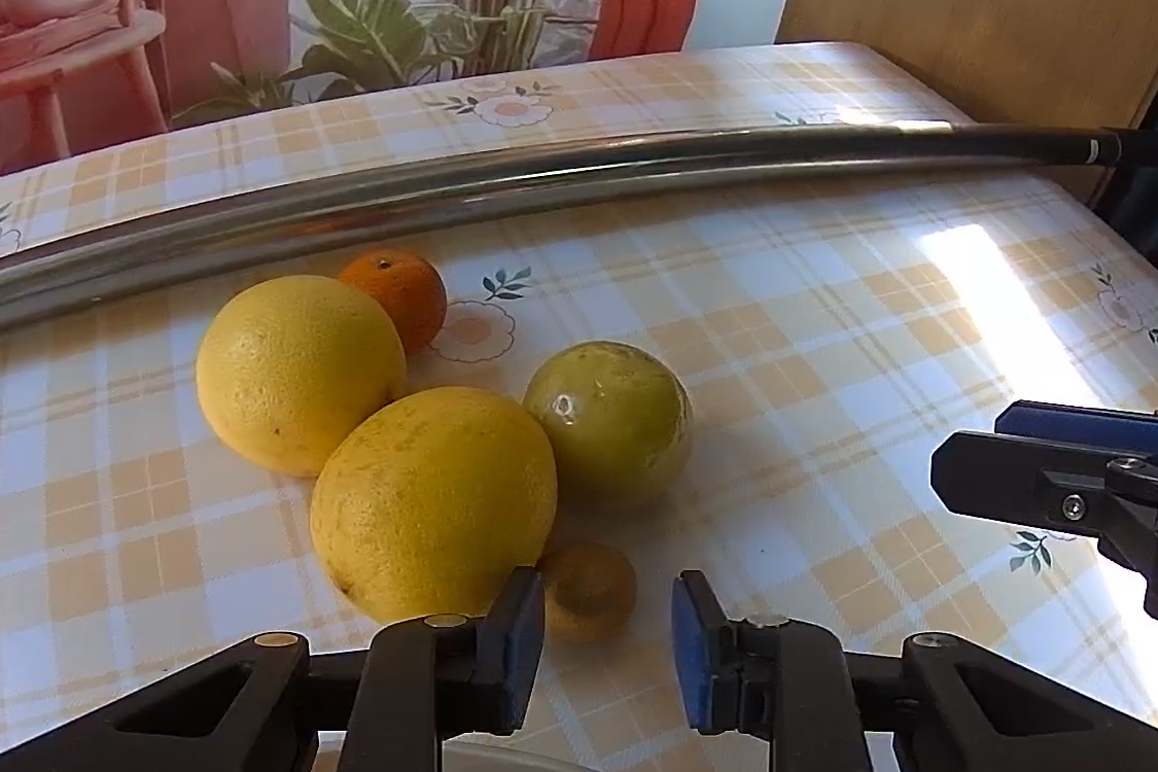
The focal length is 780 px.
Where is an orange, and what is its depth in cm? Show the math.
Pixel: (402, 281)
Edge pixels: (368, 252), (439, 331)
Apparent size = sqrt((439 - 368)**2 + (331 - 252)**2) = 106 px
True size ~ 3.0 cm
Depth = focal length * true size / apparent size = 780 * 3.0 / 106 = 22.1 cm
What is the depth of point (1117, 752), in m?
0.06
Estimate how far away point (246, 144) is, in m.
0.30
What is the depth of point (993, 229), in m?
0.34
